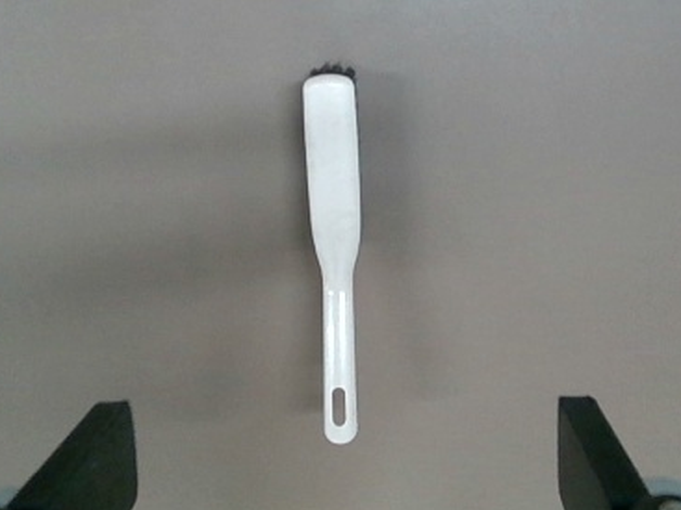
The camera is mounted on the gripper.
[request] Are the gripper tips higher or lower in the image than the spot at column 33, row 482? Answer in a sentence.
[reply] The gripper tips are higher in the image.
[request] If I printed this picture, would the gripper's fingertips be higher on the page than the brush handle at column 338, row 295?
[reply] No.
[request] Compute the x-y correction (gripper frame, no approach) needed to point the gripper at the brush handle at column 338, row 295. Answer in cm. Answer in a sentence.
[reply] Shift 2.9 centimeters to the left and 10.2 centimeters down.
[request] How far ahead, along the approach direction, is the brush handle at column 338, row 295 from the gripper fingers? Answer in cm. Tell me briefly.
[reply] 39.3 centimeters along the approach axis.
